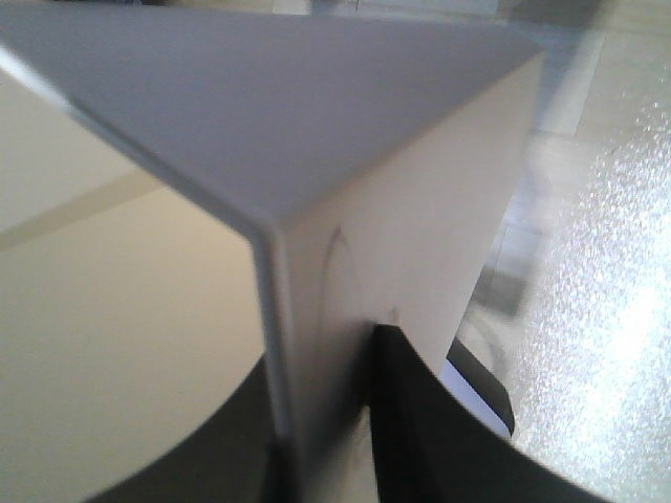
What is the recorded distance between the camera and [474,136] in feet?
0.560

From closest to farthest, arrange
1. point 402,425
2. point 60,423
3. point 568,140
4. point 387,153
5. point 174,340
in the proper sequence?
point 402,425, point 387,153, point 60,423, point 174,340, point 568,140

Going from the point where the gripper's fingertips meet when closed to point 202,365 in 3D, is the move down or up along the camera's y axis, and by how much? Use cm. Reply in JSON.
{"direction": "down", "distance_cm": 4.3}

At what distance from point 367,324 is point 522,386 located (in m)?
0.730

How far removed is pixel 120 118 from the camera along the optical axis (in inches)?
3.51

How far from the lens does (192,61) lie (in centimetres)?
13.4

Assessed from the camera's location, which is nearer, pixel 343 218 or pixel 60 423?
pixel 343 218

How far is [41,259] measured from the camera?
35.4 centimetres

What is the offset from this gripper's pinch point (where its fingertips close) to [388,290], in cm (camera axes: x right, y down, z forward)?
(1.2, -1.7, 0.4)

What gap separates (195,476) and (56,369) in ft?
0.842

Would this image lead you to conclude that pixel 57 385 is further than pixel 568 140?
No

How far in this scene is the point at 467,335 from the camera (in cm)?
78.8

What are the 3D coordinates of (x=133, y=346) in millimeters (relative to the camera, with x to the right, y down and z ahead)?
(-118, 64, 298)

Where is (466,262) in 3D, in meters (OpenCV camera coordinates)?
(0.052, 0.012, 0.216)

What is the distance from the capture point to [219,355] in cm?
30.0

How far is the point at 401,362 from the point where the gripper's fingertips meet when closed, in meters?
0.027

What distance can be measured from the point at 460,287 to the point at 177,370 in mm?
161

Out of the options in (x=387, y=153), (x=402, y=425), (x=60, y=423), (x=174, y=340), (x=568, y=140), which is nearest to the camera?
(x=402, y=425)

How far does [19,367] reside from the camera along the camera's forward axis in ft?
0.894

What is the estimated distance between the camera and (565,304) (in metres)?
0.667

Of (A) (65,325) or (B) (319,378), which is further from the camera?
(A) (65,325)

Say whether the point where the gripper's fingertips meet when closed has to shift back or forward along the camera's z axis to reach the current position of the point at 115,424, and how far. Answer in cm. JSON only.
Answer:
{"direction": "forward", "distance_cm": 13.2}

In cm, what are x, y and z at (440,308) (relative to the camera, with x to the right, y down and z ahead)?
(3.8, 2.8, 19.6)

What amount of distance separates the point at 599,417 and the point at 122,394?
0.664m

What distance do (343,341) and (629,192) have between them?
644 millimetres

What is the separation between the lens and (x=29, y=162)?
36.7 centimetres

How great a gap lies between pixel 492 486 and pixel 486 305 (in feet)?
2.445
